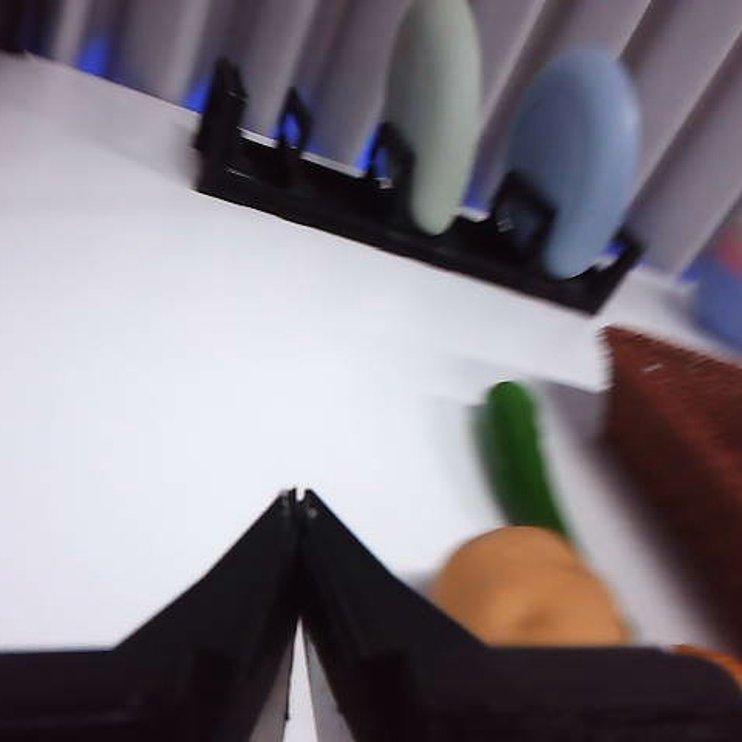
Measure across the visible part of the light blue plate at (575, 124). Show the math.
Physical size ≈ 18.7 cm
Edges: (555, 275), (587, 50)
Size in the image = sqrt((587 - 555)^2 + (275 - 50)^2) = 227 px
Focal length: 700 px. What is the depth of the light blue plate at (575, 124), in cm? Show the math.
Depth = focal length * physical size / size in the image = 700 * 18.7 / 227 = 57.7 cm
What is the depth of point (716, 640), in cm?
34.4
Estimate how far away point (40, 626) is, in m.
0.215
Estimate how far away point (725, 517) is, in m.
0.355
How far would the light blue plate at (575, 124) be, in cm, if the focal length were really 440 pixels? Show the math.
Depth = focal length * physical size / size in the image = 440 * 18.7 / 227 = 36.2 cm
